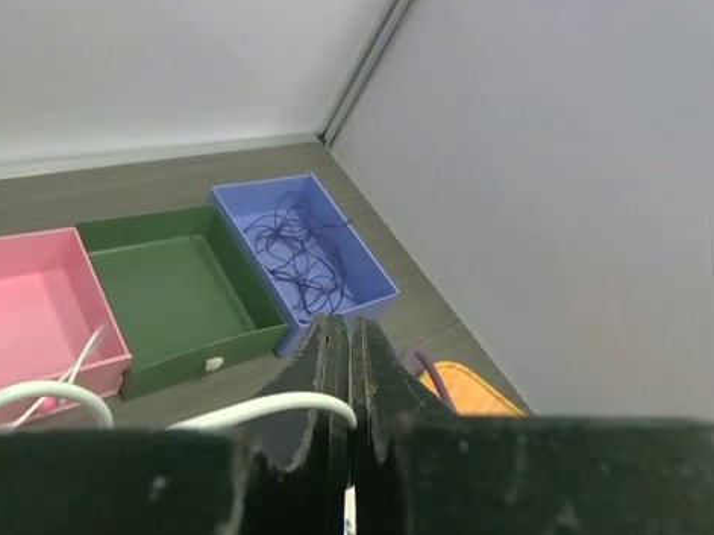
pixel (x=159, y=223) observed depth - 73.0 cm
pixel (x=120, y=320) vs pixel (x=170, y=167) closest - pixel (x=120, y=320)
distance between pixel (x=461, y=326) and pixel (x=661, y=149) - 37.6 cm
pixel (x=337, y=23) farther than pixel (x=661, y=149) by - 18.6 cm
